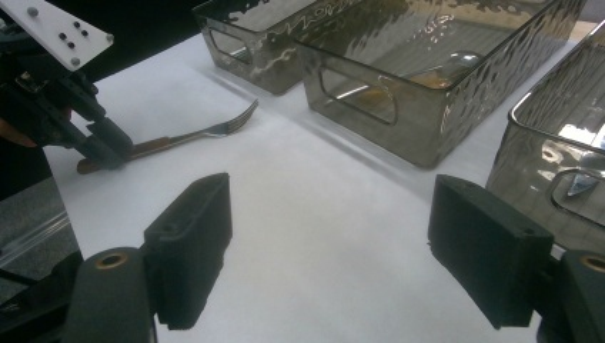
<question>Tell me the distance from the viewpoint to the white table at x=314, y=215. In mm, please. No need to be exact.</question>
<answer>241</answer>
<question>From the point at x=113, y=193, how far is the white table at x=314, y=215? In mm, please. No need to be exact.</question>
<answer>199</answer>
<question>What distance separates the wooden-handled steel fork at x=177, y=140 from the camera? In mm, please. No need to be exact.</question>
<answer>329</answer>
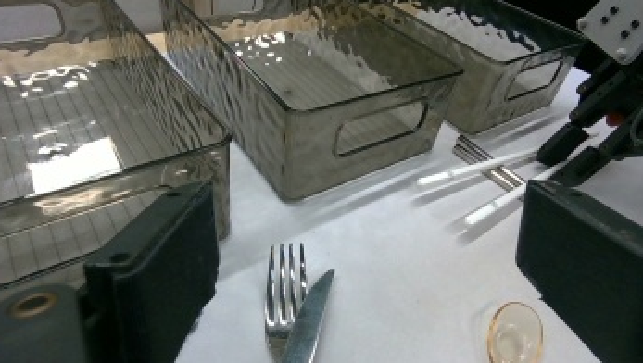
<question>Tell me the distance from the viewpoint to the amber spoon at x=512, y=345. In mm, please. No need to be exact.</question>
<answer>219</answer>
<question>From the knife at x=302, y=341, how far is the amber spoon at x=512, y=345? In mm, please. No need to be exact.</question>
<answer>117</answer>
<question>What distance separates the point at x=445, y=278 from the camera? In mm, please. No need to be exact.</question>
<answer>249</answer>
